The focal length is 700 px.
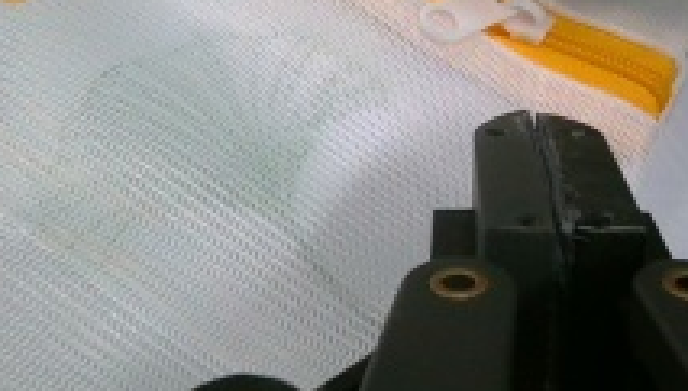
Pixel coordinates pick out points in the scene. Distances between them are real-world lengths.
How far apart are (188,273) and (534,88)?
6.5 centimetres

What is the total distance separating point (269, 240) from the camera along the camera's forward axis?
101 millimetres

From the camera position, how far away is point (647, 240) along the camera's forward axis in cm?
7.2

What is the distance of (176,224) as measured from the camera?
10.0 centimetres

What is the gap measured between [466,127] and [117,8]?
0.188 feet

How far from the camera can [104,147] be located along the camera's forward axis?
0.10m

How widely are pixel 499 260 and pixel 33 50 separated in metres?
0.07

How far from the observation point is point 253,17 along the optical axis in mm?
117

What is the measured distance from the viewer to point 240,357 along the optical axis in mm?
94

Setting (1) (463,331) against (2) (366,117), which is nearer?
(1) (463,331)

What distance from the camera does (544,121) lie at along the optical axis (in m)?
0.09

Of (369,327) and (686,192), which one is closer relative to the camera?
(369,327)

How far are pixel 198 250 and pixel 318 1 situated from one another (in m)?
0.05

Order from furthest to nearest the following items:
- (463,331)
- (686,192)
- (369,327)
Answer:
(686,192) → (369,327) → (463,331)

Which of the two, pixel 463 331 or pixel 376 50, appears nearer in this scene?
pixel 463 331

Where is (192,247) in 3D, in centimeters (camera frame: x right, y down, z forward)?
(-2.0, 0.7, 9.9)

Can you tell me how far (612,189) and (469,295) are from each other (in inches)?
0.99

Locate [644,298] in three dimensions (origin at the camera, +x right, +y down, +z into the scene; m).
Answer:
(0.028, 0.010, 0.063)

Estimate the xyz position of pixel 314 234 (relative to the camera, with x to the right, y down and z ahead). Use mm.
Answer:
(-4, 5, 103)

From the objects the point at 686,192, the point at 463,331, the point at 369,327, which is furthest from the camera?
the point at 686,192

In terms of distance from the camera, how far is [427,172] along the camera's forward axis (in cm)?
11.0

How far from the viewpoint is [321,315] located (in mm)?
98

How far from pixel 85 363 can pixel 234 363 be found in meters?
0.02
